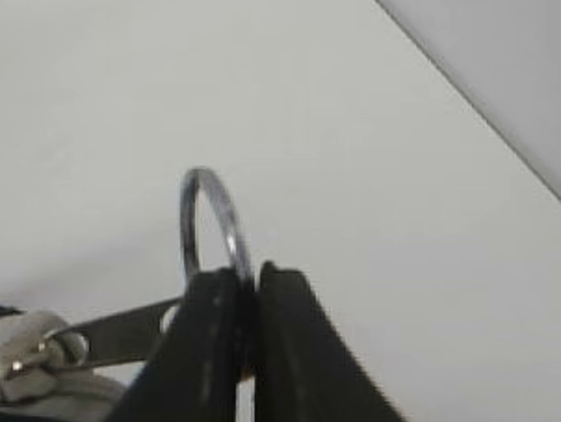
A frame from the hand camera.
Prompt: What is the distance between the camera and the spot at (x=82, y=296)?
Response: Around 37.6 centimeters.

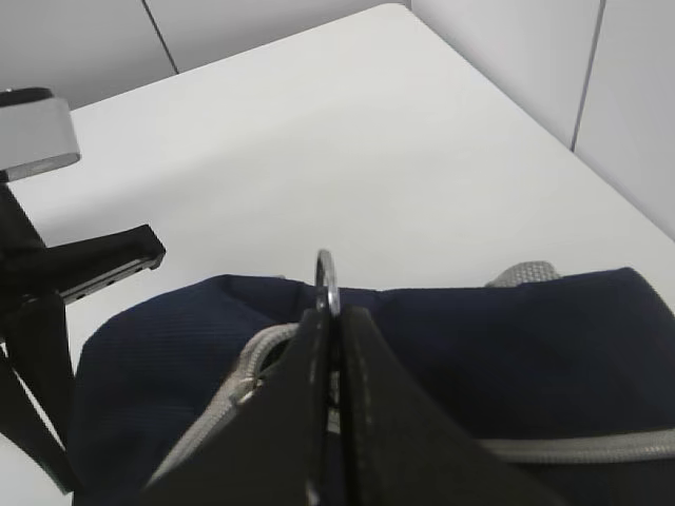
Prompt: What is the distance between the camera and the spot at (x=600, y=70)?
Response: Around 45.1 centimeters.

